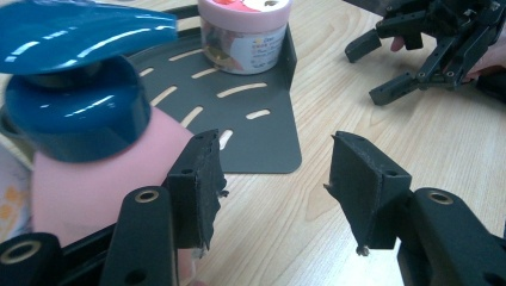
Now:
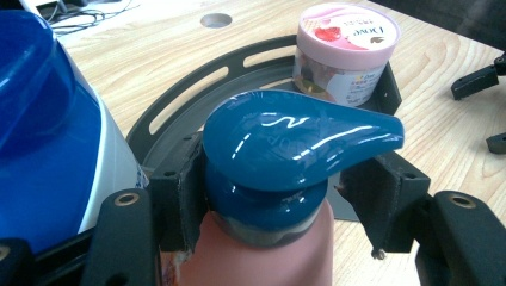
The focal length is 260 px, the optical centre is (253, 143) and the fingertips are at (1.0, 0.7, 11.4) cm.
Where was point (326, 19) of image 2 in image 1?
out of view
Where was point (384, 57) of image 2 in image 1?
[279, 19]
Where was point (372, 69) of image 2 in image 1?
[271, 32]
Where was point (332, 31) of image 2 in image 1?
out of view
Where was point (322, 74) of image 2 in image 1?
[225, 39]
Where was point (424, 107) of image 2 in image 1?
[326, 70]
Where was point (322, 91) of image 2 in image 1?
[228, 57]
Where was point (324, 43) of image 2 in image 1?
[219, 6]
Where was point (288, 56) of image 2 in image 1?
[194, 27]
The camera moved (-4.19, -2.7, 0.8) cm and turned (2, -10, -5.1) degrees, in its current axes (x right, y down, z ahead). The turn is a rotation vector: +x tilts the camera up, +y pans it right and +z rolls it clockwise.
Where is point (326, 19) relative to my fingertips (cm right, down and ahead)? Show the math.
In image 1: out of view, so can't triangulate
Depth ≈ 25.7 cm
Right of the camera ≈ 7.3 cm
Down from the camera ≈ -12.4 cm
From the fingertips = (right, down, depth) - fingertips = (7.3, -12.4, 25.7) - (1.0, 0.7, 11.4) = (6.3, -13.1, 14.3) cm
Between the fingers? no
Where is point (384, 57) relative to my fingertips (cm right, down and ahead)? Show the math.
In image 1: (279, 19)
Lens distortion: small
Corrected for the turn = (279, 19) rotated by (-2, 10, 5.1) degrees = (336, 31)
Disparity in x = 336 - 384 = -48 px
Pixels from centre = 336 - 253 = 83 px
Depth = (focal length * move right - pixels from centre * move ahead) / disparity = (260 * (-4.19) - 83 * 0.8) / (-48) = (-1089.4 - 66.4) / (-48) = -1155.8 / (-48) = 24.1 cm
Right of the camera ≈ 12.3 cm
Down from the camera ≈ -8.1 cm
From the fingertips = (right, down, depth) - fingertips = (12.3, -8.1, 24.1) - (1.0, 0.7, 11.4) = (11.3, -8.8, 12.7) cm
Between the fingers? no
